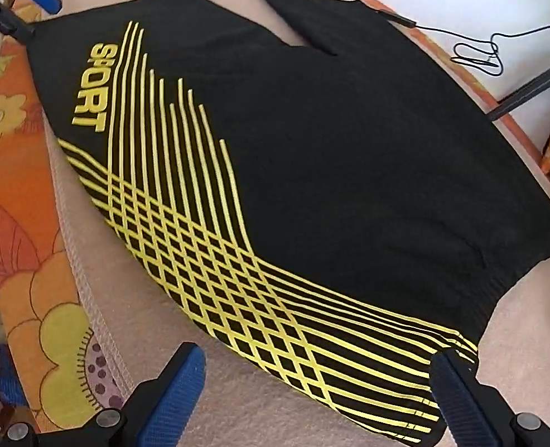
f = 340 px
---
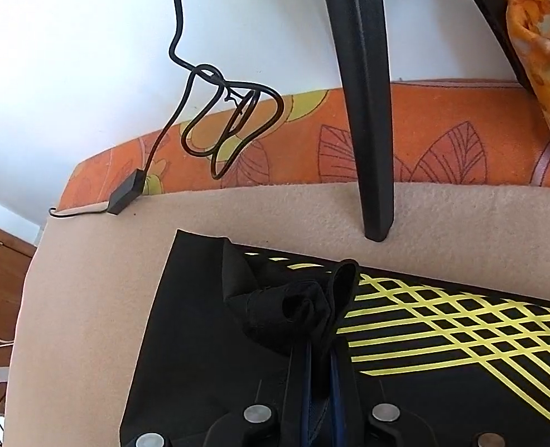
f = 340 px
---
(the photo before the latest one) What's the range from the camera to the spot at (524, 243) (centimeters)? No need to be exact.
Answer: 23 cm
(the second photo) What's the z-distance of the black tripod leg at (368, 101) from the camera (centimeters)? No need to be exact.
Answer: 12 cm
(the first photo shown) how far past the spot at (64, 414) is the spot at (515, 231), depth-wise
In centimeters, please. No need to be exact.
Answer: 12 cm
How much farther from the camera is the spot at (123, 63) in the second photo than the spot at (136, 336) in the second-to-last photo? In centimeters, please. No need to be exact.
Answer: 12 cm
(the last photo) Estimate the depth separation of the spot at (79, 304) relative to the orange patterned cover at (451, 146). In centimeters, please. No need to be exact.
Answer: 14 cm
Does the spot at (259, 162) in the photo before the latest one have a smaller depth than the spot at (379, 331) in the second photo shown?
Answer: no
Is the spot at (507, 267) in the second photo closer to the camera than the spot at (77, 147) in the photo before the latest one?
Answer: yes
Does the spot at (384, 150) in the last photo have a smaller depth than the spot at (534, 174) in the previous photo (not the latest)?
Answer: yes
